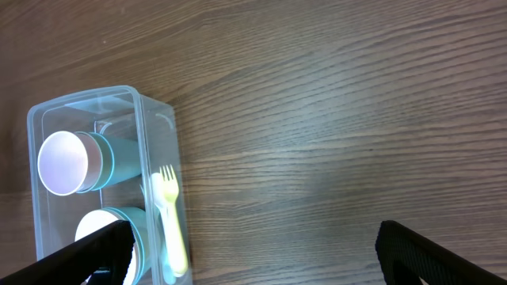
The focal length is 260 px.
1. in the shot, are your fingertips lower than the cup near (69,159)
Yes.
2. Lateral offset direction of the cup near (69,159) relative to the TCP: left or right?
Left.
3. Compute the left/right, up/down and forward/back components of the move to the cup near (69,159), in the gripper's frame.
Left: 8.4 inches / down: 2.8 inches / forward: 7.4 inches.
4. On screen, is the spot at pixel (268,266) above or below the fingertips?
Below.
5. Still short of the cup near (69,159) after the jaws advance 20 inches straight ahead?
No.
